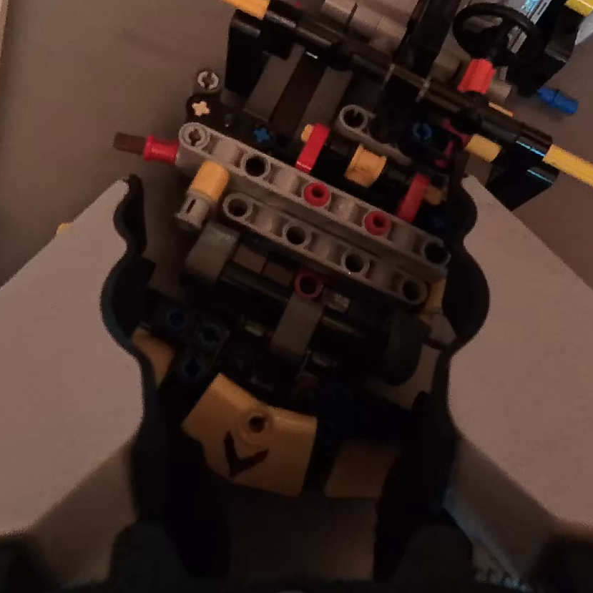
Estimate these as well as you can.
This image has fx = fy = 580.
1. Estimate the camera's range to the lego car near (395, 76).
13.1 cm
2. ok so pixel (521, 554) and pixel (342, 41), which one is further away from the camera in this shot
Pixel (342, 41)
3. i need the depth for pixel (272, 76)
15.5 cm
